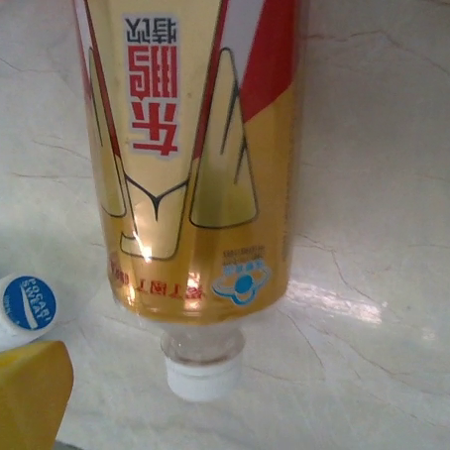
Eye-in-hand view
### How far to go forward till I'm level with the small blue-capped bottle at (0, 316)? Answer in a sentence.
The approach depth from the fingertips to the small blue-capped bottle at (0, 316) is about 5.2 centimeters.

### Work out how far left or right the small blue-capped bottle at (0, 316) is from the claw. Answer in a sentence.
Seen from the wrist camera, the small blue-capped bottle at (0, 316) is offset from the fingertips by 10.5 centimeters left.

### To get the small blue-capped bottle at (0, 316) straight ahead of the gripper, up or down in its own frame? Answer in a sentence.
In the gripper frame, the vertical direction toward the small blue-capped bottle at (0, 316) is down.

